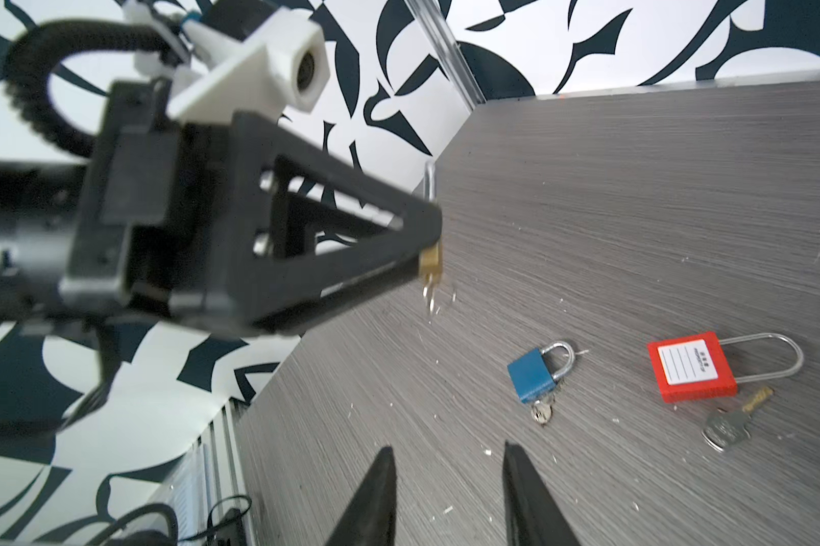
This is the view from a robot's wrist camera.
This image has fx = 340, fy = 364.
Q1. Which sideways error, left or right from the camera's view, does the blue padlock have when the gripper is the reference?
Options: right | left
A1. right

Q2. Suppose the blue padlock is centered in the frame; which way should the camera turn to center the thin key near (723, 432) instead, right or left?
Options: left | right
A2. right

